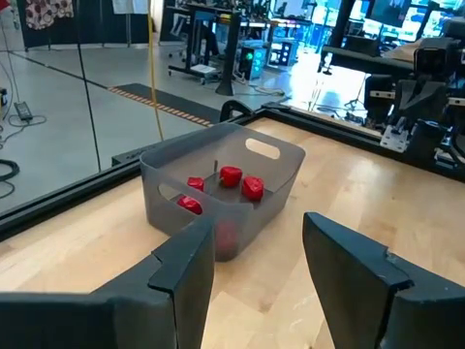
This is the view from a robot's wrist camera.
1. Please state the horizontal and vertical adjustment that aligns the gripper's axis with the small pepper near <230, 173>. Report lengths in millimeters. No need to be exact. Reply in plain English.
Move the gripper 10 mm left and 94 mm down.
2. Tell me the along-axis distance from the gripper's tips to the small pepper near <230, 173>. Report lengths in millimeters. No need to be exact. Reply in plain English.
Close to 334 mm.
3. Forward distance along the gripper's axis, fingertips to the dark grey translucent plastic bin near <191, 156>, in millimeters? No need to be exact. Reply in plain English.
Something like 318 mm.
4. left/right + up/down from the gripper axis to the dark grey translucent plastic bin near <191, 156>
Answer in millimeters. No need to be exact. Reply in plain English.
Go 64 mm left and 65 mm down.
